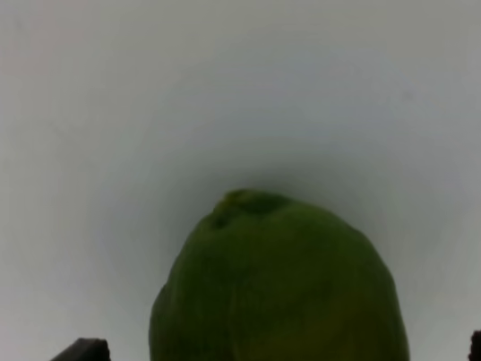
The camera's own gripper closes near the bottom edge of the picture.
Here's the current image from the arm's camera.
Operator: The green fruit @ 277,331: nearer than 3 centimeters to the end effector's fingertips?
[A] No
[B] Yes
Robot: B
